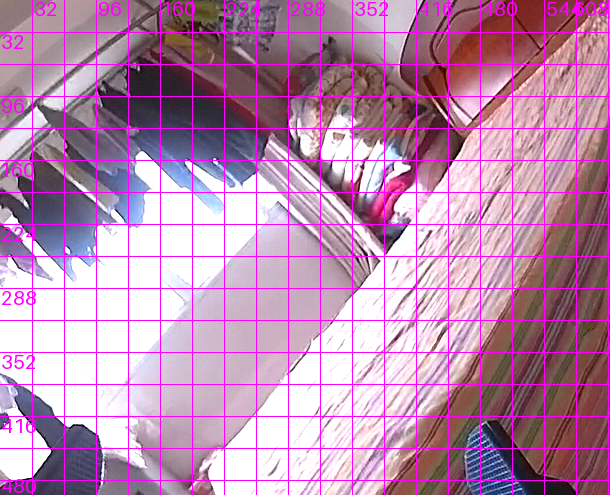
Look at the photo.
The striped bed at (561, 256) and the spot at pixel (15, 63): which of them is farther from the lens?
spot at pixel (15, 63)

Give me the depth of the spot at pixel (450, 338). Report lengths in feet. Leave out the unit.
2.0

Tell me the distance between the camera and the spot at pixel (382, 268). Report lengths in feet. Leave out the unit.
5.7

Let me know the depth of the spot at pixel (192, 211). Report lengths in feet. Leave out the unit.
10.4

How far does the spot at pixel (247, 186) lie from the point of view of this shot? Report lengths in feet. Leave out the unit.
10.9

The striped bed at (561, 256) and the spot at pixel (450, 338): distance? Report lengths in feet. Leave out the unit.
0.6

